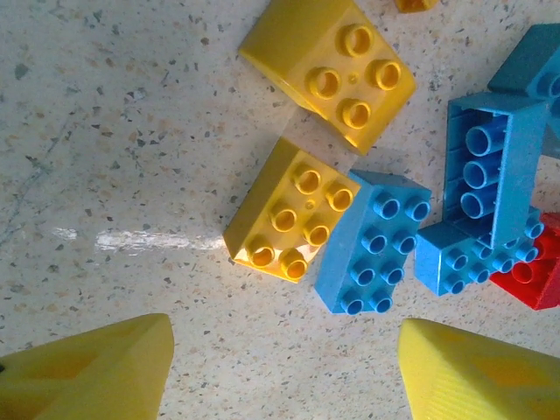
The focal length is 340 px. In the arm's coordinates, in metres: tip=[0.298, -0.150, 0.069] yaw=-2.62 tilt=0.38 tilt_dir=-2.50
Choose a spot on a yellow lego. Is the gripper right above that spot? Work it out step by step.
Yellow lego: pixel (293, 211)
Going straight down, the gripper lands at: (246, 260)
Offset right in the image ≈ 0.018 m
Offset up in the image ≈ 0.019 m
Image right, in the arm's axes = (cos(yaw), sin(yaw)) = (cos(-2.62), sin(-2.62)) = (-0.867, -0.498)
Image up, in the arm's axes = (-sin(yaw), cos(yaw)) = (0.498, -0.867)
Move = offset right * image right + offset up * image up = 0.018 * (-0.867, -0.498) + 0.019 * (0.498, -0.867) = (-0.006, -0.025) m
Target = tip + move = (0.298, -0.150) + (-0.006, -0.025) = (0.292, -0.175) m
Distance to move = sqrt((-0.006)^2 + (-0.025)^2) = 0.026 m
Lined up (within 0.02 m)? 0.026 >= 0.02, so no
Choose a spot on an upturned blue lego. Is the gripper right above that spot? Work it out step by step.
Upturned blue lego: pixel (486, 167)
Going straight down, the gripper lands at: (246, 260)
Offset right in the image ≈ 0.108 m
Offset up in the image ≈ 0.025 m
Image right, in the arm's axes = (cos(yaw), sin(yaw)) = (cos(-2.62), sin(-2.62)) = (-0.867, -0.498)
Image up, in the arm's axes = (-sin(yaw), cos(yaw)) = (0.498, -0.867)
Move = offset right * image right + offset up * image up = 0.108 * (-0.867, -0.498) + 0.025 * (0.498, -0.867) = (-0.081, -0.075) m
Target = tip + move = (0.298, -0.150) + (-0.081, -0.075) = (0.217, -0.225) m
Distance to move = sqrt((-0.081)^2 + (-0.075)^2) = 0.110 m
Lined up (within 0.02 m)? 0.110 >= 0.02, so no
